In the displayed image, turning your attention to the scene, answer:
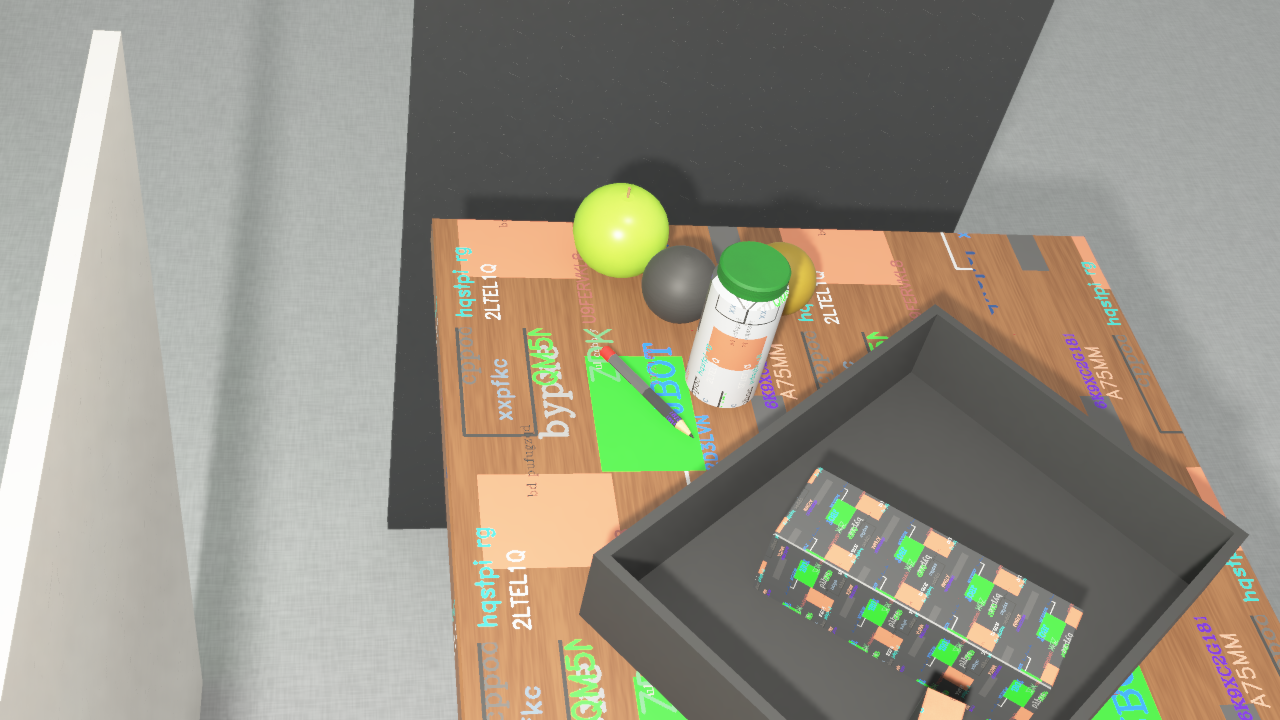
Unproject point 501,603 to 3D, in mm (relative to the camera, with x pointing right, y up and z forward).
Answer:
(-98, -172, 997)

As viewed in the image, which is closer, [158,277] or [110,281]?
[110,281]

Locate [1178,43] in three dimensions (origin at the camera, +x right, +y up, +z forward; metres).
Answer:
(1.251, 0.735, 3.272)

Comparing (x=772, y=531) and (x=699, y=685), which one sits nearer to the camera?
(x=699, y=685)

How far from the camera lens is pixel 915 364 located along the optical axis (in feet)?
3.971

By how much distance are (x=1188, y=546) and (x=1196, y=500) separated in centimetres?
4.3

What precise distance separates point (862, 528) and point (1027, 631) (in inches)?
5.18

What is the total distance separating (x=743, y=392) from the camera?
114.1 centimetres

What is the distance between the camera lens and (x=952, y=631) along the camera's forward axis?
3.137 ft

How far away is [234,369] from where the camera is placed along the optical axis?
2156 mm

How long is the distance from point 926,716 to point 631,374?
38.2 cm

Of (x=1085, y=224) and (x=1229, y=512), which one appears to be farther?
(x=1085, y=224)

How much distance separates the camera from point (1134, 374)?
4.155 ft

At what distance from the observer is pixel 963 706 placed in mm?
914

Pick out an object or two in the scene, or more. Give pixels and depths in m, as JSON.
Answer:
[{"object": "box", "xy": [918, 599], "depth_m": 0.970}, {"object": "pencil", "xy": [645, 390], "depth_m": 1.145}]

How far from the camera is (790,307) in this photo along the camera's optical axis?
3.969 ft

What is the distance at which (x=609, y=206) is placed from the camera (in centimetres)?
119.3

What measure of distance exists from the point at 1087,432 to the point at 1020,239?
0.315 m
